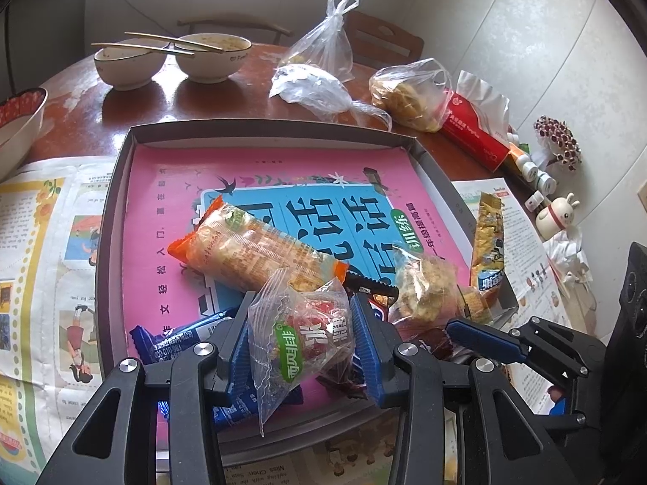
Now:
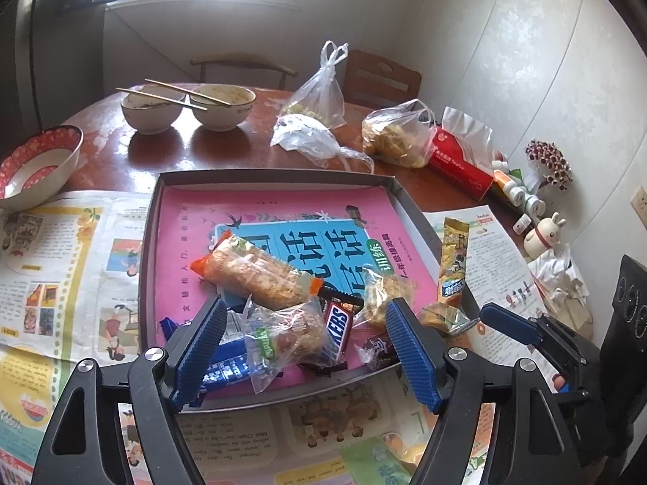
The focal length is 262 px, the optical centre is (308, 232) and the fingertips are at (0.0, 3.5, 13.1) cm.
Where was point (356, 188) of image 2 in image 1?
[374, 147]
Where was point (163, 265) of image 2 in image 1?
[132, 249]
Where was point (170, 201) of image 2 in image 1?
[143, 162]
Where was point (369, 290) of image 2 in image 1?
[403, 275]
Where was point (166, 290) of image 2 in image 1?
[137, 284]
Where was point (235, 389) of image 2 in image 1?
[240, 429]
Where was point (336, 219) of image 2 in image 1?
[354, 183]
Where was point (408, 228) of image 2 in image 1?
[434, 198]
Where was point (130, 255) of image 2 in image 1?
[93, 237]
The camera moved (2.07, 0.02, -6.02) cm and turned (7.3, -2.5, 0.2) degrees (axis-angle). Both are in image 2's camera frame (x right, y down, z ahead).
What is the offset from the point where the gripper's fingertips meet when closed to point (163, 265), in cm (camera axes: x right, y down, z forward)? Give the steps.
In image 1: (132, 249)
Lens distortion: too large to triangulate
Estimated depth: about 20.1 cm
Right of the camera: about -12.7 cm
Down from the camera: about 2.9 cm
From the fingertips = (right, down, depth) - fingertips = (-12.7, 2.9, 20.1) - (0.0, 3.5, 13.1) = (-12.7, -0.6, 7.0) cm
Between the fingers? no
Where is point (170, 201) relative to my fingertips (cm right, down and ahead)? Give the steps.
In image 1: (143, 162)
Lens distortion: too large to triangulate
Estimated depth: about 24.3 cm
Right of the camera: about -14.4 cm
Down from the camera: about -3.1 cm
From the fingertips = (right, down, depth) - fingertips = (-14.4, -3.1, 24.3) - (0.0, 3.5, 13.1) = (-14.4, -6.6, 11.2) cm
Between the fingers? no
